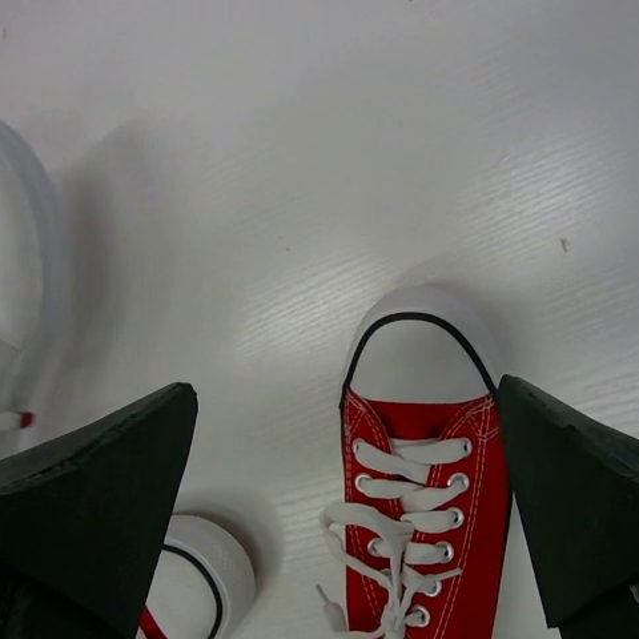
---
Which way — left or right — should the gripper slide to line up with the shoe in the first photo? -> left
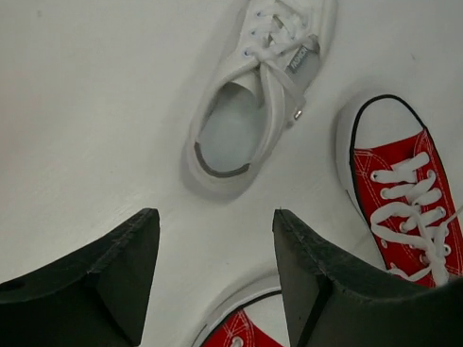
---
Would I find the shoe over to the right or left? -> right
